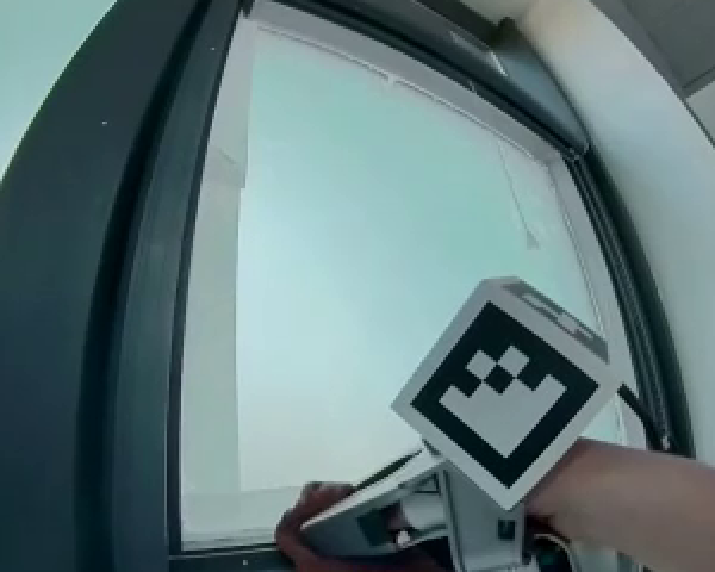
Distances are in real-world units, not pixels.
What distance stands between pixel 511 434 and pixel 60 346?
0.209m

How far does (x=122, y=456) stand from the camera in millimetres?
155

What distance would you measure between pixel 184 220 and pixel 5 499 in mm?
214

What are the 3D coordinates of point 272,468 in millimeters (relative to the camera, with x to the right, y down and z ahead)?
(-71, 149, 267)

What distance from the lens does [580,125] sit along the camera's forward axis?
980 mm

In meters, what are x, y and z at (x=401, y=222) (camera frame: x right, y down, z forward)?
(0.062, -0.090, 0.529)

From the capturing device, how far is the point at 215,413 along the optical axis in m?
0.271

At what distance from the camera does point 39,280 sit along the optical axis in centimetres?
16.0

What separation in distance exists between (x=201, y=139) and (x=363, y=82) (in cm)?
49.7

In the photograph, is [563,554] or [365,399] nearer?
[563,554]

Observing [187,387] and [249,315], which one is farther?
[249,315]

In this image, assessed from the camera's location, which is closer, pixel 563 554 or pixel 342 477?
pixel 563 554

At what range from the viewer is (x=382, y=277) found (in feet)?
1.479

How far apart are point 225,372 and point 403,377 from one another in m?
0.190

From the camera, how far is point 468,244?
1.924 feet

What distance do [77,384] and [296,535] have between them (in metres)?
0.151

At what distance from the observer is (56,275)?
0.166 metres

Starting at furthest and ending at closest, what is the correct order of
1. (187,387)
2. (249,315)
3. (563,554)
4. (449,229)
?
(449,229) → (249,315) → (187,387) → (563,554)

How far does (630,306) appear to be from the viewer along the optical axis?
68.0 cm

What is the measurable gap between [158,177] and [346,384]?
246 mm

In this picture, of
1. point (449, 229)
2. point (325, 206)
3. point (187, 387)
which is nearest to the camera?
point (187, 387)

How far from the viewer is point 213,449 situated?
253 millimetres

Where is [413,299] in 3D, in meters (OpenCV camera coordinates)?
(0.070, 0.015, 0.457)
